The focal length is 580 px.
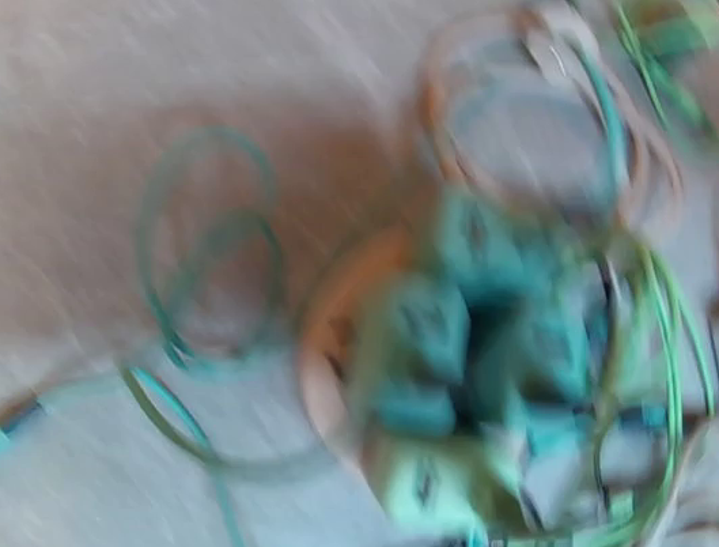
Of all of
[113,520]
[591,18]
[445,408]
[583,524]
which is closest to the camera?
[445,408]

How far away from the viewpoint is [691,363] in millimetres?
259

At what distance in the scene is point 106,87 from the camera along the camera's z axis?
23.6cm

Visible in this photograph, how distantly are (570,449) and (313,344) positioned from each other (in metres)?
0.128

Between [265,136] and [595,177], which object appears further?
[595,177]

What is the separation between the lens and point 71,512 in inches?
8.00

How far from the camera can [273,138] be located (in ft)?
0.801

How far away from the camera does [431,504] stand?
0.495 feet

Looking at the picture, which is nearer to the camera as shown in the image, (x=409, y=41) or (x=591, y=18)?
(x=409, y=41)

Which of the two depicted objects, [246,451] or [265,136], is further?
[265,136]

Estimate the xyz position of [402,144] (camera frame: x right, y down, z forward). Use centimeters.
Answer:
(1.9, -5.8, 25.3)

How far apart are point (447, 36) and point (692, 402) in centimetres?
22.6

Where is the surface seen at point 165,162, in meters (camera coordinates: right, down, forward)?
(-0.085, -0.049, 0.235)

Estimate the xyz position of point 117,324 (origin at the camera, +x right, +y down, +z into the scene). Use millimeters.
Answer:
(-101, 19, 221)

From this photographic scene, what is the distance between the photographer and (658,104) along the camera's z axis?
28.1 cm

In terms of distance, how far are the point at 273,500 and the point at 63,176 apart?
6.57 inches

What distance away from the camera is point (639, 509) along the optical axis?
0.228 m

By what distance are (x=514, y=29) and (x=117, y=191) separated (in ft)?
0.693

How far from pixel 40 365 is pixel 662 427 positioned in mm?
291

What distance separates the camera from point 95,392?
214mm

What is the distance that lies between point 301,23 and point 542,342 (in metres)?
0.188

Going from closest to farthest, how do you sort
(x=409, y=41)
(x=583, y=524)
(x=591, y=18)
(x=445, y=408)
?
(x=445, y=408) < (x=583, y=524) < (x=409, y=41) < (x=591, y=18)

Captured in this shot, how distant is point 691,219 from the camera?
27.4 centimetres
